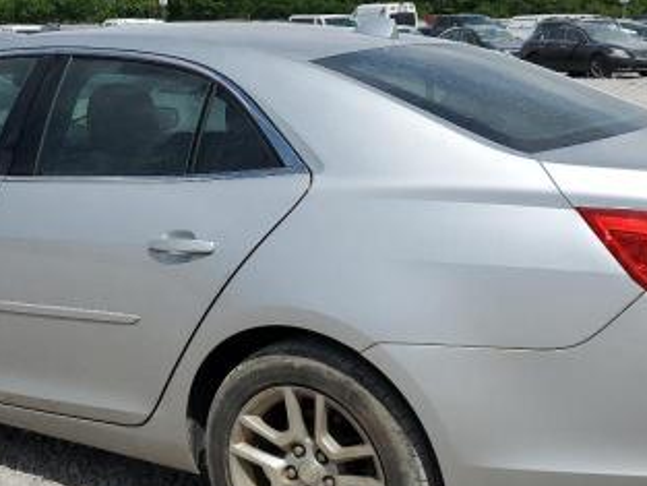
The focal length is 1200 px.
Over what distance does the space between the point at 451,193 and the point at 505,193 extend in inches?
5.5

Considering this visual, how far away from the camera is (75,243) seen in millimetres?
3729

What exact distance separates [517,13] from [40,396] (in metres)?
79.7

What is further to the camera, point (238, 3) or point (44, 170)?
point (238, 3)

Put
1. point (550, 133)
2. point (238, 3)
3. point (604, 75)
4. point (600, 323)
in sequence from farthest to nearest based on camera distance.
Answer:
1. point (238, 3)
2. point (604, 75)
3. point (550, 133)
4. point (600, 323)

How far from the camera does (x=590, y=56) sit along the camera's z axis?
3040 centimetres

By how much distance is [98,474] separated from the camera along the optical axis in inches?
172

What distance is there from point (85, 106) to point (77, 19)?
254 ft

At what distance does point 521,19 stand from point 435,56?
43.9m

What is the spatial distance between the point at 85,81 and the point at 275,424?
4.48ft

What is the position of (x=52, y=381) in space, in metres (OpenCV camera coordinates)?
(-0.89, 0.46, 3.90)

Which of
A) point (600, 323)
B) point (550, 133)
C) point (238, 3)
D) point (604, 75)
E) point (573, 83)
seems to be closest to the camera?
point (600, 323)

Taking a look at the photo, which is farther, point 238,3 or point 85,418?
point 238,3

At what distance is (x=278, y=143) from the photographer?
11.4 feet

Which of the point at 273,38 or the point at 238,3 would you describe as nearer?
the point at 273,38

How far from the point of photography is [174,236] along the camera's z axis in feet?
11.5

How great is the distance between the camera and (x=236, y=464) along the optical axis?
3507mm

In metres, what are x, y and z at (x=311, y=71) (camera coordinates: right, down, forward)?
(-0.04, -0.50, 3.56)

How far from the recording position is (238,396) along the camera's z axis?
11.3ft

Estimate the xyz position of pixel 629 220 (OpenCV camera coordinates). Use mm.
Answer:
(738, -54, 2956)

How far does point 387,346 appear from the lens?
312 cm

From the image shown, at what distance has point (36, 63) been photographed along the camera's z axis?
414 centimetres

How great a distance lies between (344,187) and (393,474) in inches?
30.9
